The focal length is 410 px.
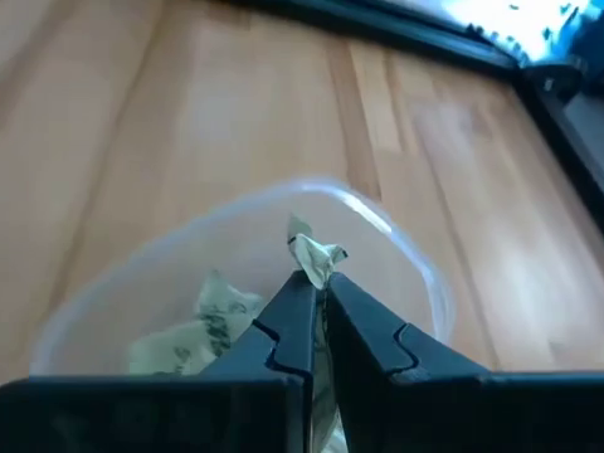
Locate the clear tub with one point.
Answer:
(418, 272)

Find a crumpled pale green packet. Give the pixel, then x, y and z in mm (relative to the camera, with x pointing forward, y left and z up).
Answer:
[316, 257], at (107, -4, -8)

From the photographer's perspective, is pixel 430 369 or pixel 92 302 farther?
pixel 92 302

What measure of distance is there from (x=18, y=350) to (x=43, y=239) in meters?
0.051

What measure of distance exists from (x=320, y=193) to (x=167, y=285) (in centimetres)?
8.2

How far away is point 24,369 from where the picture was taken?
14.5 cm

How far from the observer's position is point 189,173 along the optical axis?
8.92 inches

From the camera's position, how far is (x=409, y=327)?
2.97 inches

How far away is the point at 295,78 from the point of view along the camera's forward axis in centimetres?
31.9

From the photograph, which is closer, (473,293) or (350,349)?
(350,349)

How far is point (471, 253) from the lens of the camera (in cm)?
25.8

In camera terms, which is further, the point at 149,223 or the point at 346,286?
the point at 149,223

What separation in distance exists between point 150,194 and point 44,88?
0.323 feet

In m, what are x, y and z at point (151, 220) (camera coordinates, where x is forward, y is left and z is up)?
(0.201, 0.075, 0.003)

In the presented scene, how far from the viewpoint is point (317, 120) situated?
295 mm

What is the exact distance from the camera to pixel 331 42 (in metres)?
0.375

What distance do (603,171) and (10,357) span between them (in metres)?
0.416

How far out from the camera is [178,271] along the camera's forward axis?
7.43 inches

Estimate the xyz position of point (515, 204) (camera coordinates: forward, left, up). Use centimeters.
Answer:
(30.5, -15.6, 1.6)
